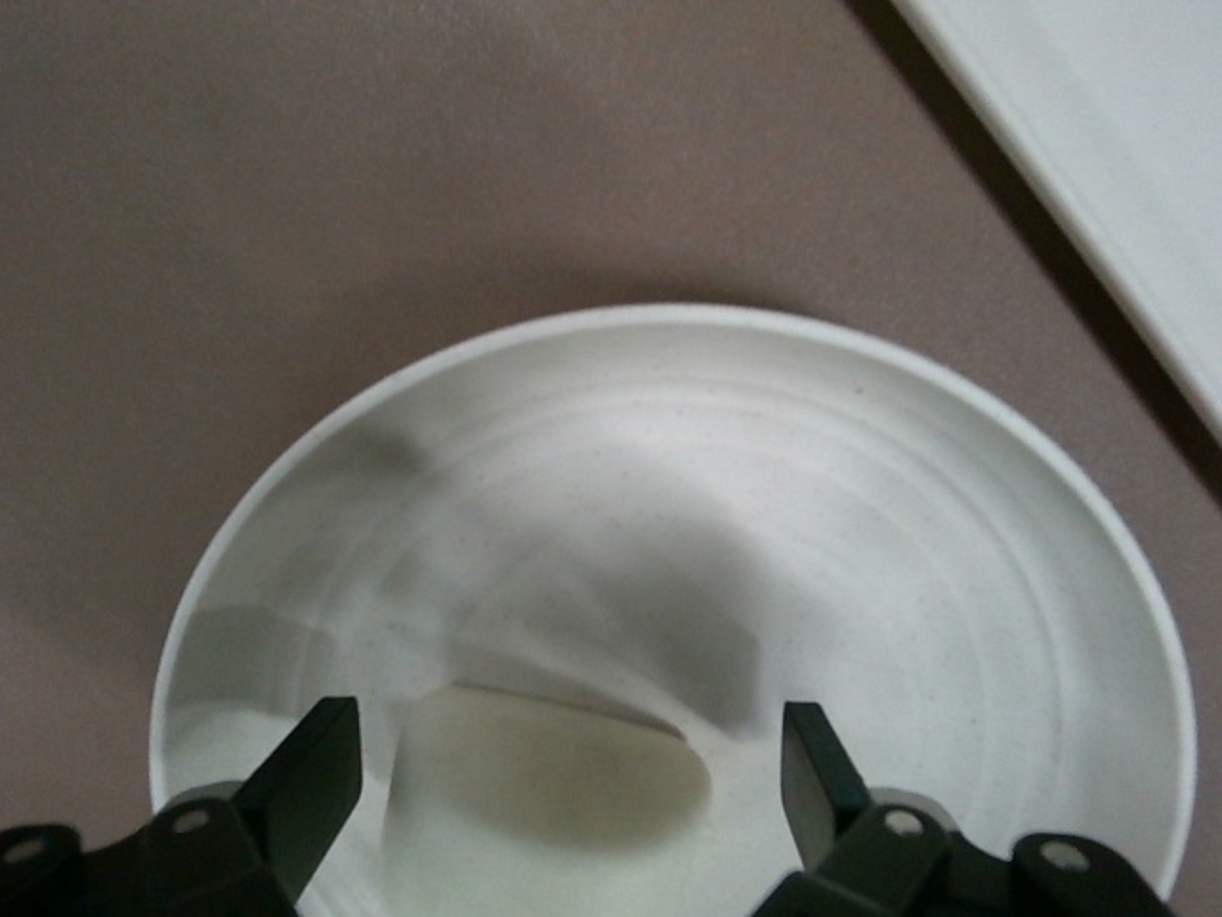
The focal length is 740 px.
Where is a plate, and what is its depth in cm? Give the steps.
Pixel: (766, 480)
Endpoints: (176, 611), (1169, 611)
Apparent span = 1169 − 176 = 993 px
Physical span ≈ 17.7 cm
Distance = focal length × physical span ÷ apparent span = 740 × 17.7 ÷ 993 = 13.2 cm
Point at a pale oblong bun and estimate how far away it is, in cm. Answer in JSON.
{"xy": [554, 770], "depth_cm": 16.3}
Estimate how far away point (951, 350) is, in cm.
14.2
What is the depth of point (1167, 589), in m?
0.155
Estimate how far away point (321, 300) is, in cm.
14.0
